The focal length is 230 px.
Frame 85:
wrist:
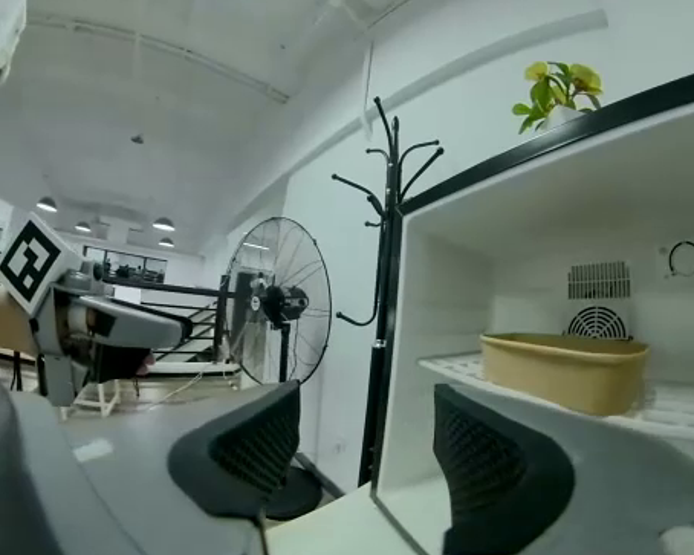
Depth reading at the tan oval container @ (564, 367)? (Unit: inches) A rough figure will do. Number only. 5
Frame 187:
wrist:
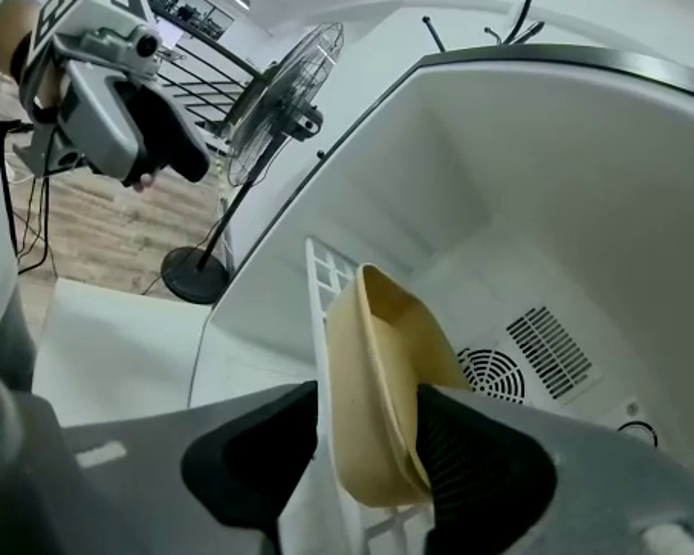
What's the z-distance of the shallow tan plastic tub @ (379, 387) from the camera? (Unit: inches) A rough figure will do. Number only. 4
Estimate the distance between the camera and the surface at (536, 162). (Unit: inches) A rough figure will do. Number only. 4
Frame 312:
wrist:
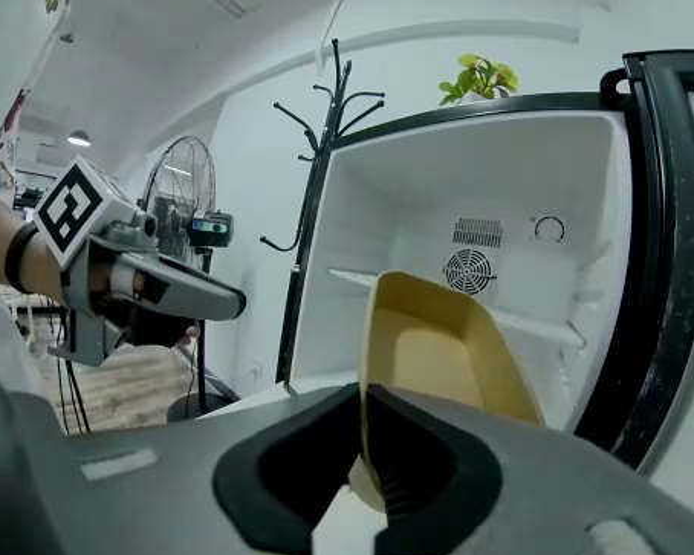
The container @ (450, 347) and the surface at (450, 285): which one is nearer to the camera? container @ (450, 347)
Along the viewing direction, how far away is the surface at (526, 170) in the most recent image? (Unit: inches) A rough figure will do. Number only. 9
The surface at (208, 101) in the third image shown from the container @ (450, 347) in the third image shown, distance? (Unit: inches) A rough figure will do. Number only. 101
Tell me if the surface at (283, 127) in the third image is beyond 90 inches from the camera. No
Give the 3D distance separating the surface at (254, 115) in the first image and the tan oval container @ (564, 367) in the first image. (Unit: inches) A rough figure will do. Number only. 143
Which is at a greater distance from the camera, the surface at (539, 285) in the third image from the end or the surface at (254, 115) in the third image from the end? surface at (254, 115) in the third image from the end
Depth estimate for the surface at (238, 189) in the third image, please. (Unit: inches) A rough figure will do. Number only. 51
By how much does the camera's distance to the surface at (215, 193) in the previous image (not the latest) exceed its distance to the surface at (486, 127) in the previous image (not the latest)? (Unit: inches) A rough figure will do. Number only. 74
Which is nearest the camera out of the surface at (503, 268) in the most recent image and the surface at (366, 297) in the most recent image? surface at (503, 268) in the most recent image
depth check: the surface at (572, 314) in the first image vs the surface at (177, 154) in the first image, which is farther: surface at (177, 154) in the first image
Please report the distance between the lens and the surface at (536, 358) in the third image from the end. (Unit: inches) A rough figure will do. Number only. 6
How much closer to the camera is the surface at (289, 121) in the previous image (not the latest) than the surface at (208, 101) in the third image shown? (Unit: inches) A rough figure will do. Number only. 31
